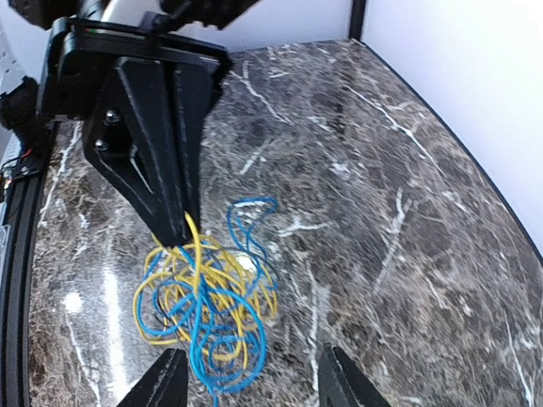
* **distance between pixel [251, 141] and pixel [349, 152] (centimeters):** 15.1
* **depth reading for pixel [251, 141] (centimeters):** 49.2
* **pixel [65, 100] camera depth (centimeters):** 12.6
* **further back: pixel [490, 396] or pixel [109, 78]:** pixel [490, 396]
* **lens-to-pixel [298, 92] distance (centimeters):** 57.1
